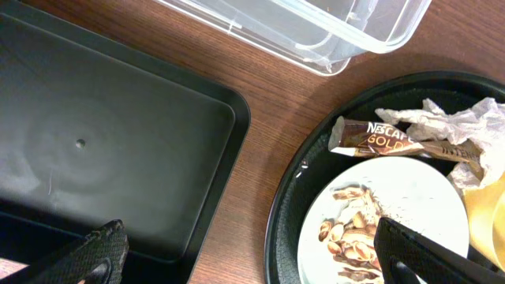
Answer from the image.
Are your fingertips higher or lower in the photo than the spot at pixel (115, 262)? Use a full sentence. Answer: The fingertips are higher in the photo.
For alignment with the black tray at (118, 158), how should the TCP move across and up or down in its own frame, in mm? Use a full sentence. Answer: The sideways and vertical offset from the gripper's axis to the black tray at (118, 158) is 126 mm left and 46 mm down.
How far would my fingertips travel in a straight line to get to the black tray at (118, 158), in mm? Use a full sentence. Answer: The gap between the jaw tips and the black tray at (118, 158) is about 191 mm.
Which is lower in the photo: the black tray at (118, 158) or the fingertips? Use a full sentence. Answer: In the photo, the fingertips appear lower than the black tray at (118, 158).
